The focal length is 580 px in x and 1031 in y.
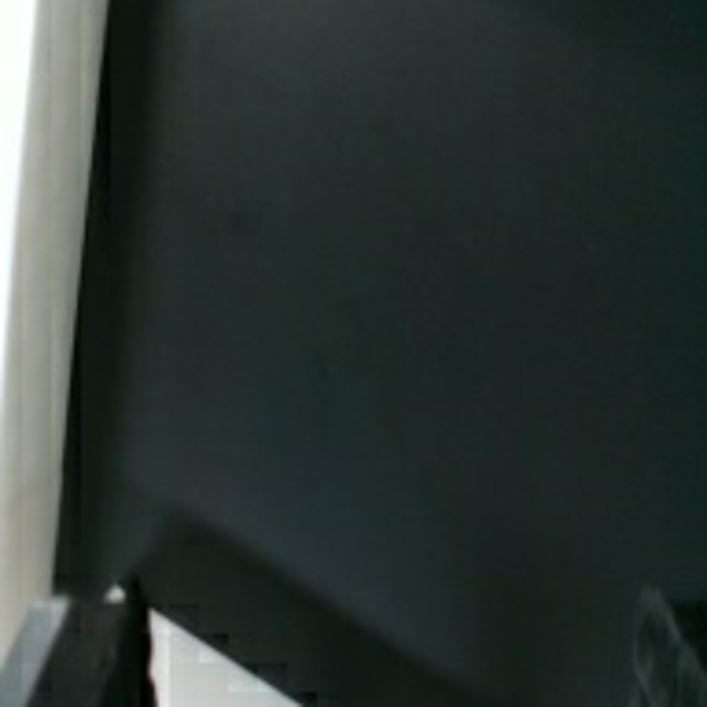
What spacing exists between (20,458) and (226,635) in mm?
72

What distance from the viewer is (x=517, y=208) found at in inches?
6.53

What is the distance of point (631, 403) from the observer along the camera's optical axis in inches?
6.43

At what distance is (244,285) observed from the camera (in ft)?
0.606

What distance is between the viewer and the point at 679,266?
158 millimetres

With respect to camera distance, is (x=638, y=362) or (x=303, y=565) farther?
(x=303, y=565)

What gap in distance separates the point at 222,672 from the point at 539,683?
0.331 feet

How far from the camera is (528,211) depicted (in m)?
0.165

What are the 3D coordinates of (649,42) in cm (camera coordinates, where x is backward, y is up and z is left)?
(-15.5, 4.7, -7.9)

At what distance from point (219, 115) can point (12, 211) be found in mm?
61

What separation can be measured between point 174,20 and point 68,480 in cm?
9.7

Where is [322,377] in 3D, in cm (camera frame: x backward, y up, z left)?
(-18.2, -0.4, 1.0)

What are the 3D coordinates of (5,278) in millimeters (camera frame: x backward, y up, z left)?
(-169, 12, 101)

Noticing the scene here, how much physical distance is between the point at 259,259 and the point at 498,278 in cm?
7.3

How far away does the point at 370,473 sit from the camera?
181mm

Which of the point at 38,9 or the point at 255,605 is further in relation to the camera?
the point at 255,605

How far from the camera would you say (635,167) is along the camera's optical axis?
0.520 feet

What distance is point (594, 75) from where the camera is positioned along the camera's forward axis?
6.26 inches

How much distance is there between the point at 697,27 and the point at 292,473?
0.135 metres

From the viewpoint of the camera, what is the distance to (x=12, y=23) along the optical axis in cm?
16.2

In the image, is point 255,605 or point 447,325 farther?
point 255,605
